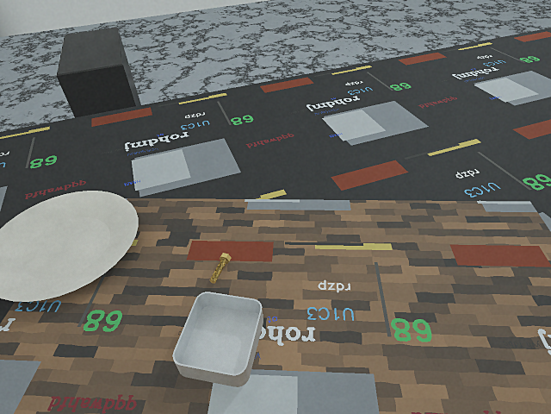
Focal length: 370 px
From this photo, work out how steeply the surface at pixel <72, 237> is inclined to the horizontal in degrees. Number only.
0

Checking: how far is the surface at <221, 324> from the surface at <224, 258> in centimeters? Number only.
9

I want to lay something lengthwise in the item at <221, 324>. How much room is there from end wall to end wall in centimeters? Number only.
8

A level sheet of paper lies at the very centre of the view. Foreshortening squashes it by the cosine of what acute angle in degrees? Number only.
48

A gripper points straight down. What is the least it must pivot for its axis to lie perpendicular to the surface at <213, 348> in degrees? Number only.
0

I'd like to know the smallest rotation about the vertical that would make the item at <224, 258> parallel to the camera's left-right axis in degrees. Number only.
71

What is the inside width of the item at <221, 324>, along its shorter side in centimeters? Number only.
7

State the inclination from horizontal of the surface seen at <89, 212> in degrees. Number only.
22

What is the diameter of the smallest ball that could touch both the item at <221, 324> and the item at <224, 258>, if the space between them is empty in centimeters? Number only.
3

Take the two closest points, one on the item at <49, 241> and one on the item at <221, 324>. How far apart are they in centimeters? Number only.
12

